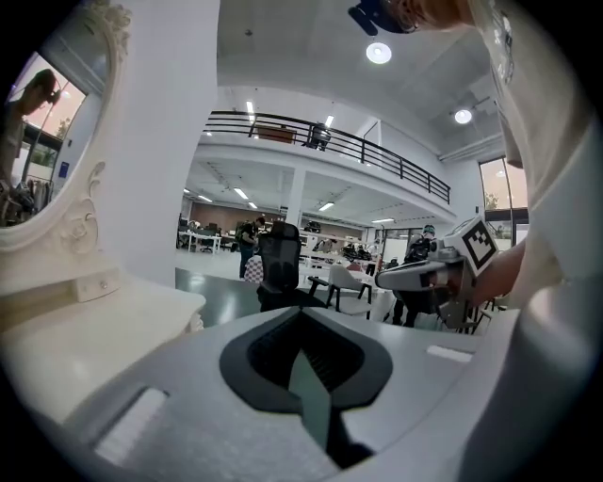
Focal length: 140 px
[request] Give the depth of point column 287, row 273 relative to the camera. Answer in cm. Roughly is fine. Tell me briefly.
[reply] The estimated depth of point column 287, row 273 from the camera is 158 cm.
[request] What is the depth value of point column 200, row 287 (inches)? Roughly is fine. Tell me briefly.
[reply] The camera is separated from point column 200, row 287 by 84 in.
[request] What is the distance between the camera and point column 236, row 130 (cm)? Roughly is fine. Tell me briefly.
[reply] Point column 236, row 130 lies at roughly 265 cm from the camera.
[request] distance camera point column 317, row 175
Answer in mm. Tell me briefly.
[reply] Along the camera's viewing axis, point column 317, row 175 is 2942 mm out.
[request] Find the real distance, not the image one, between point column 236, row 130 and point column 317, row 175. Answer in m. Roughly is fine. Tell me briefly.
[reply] Straight-line distance, point column 236, row 130 to point column 317, row 175: 2.22 m.
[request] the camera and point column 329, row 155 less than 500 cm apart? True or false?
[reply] True
